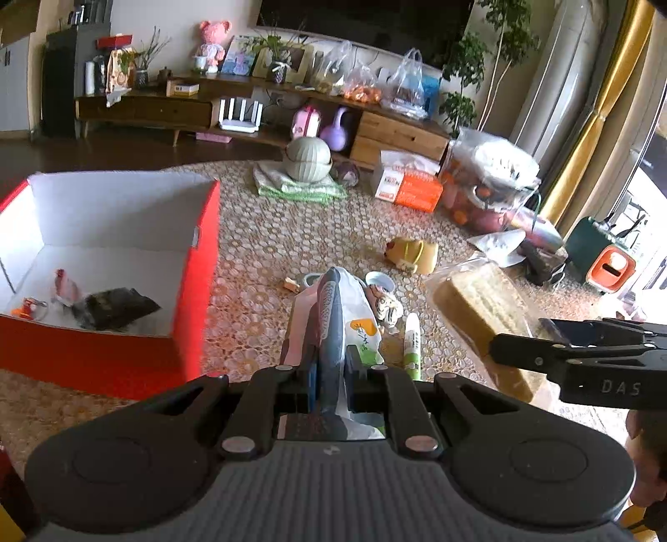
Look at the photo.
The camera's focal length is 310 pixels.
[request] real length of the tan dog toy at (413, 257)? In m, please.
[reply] About 0.074 meters
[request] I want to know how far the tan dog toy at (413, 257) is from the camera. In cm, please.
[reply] About 41.3 centimeters
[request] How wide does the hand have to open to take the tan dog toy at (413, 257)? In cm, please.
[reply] About 4.5 centimeters
